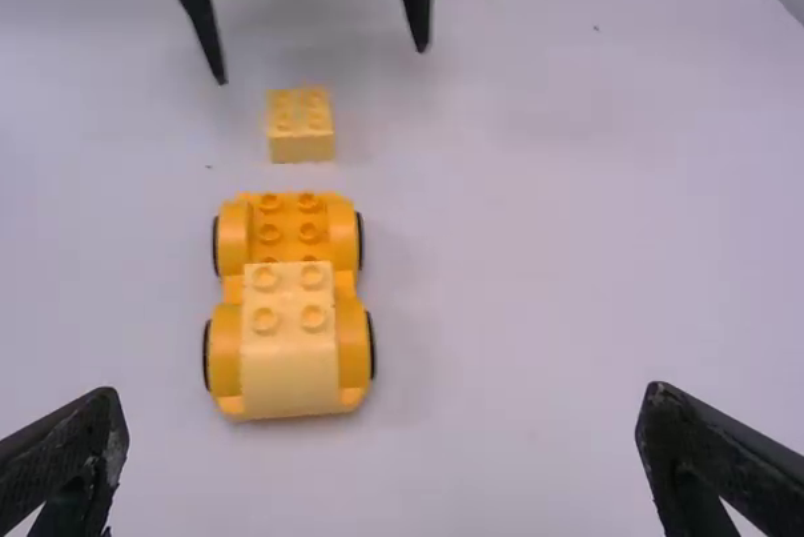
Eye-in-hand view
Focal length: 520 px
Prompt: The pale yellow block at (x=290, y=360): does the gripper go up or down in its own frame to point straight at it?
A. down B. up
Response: A. down

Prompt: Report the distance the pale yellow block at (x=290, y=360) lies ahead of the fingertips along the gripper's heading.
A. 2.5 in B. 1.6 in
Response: A. 2.5 in

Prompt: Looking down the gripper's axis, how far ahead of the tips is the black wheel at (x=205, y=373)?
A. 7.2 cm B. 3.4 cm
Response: A. 7.2 cm

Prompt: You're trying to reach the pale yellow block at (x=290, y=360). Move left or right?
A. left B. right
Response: A. left

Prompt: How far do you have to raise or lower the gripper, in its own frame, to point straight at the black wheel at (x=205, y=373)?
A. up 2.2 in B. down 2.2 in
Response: B. down 2.2 in

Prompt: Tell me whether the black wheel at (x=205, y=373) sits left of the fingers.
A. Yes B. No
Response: A. Yes

